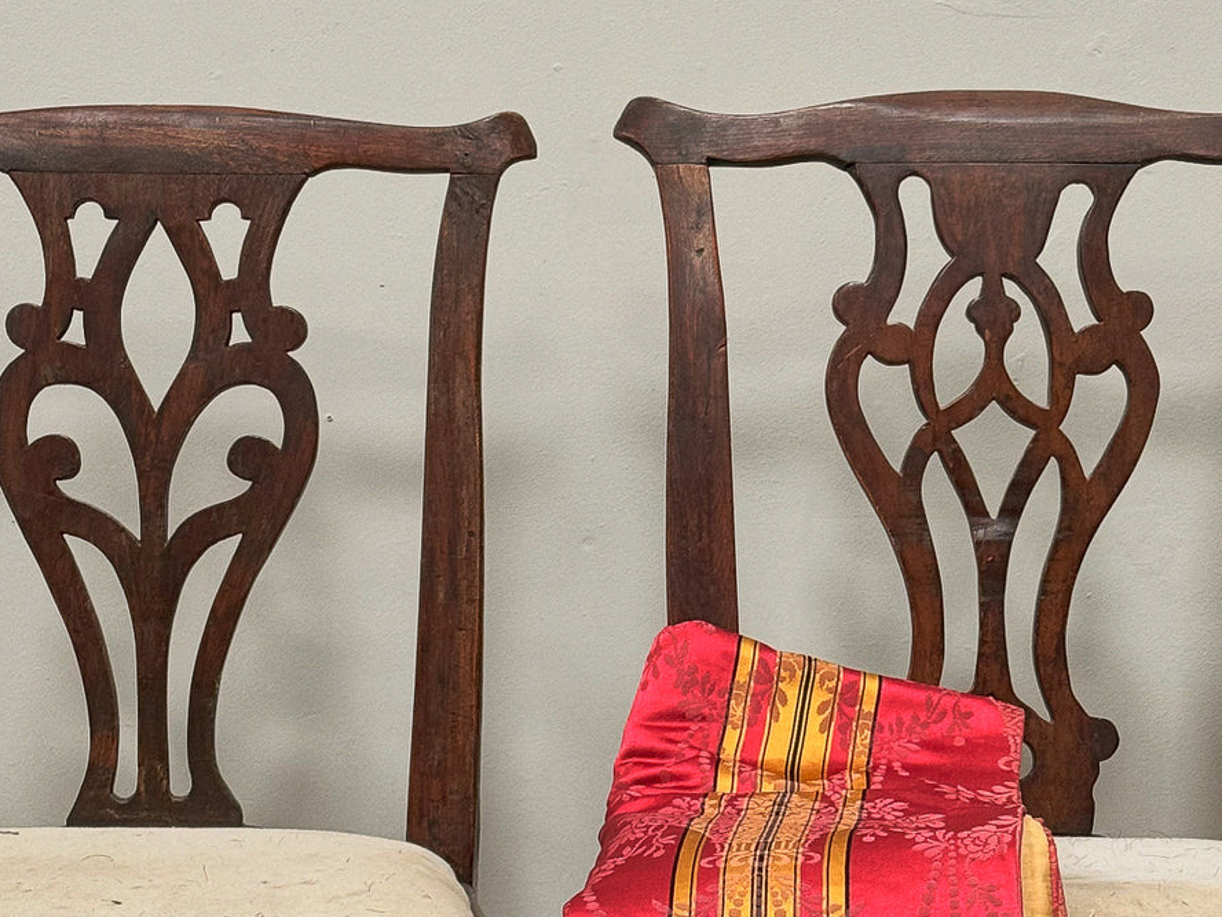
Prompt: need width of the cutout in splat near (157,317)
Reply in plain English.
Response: 6 cm

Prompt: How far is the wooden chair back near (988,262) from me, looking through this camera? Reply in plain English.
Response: Roughly 172 cm.

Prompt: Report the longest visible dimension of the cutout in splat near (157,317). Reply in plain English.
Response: My estimate is 14 cm.

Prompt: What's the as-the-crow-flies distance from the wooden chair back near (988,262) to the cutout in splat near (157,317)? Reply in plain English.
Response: They're about 68 cm apart.

